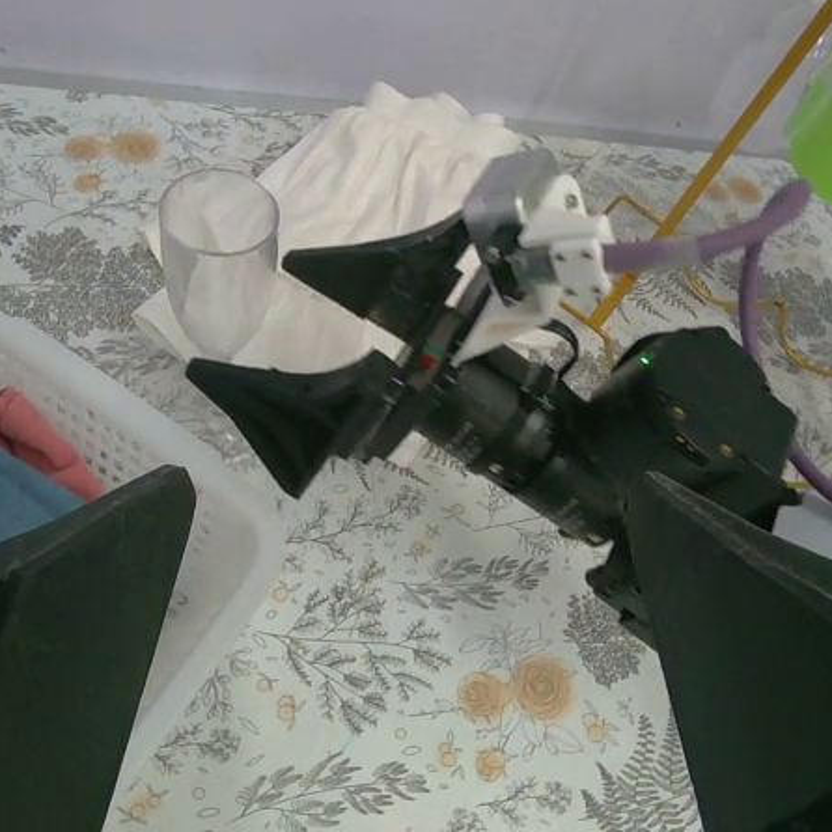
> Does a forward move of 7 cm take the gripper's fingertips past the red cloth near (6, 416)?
no
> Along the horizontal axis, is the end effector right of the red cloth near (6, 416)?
yes
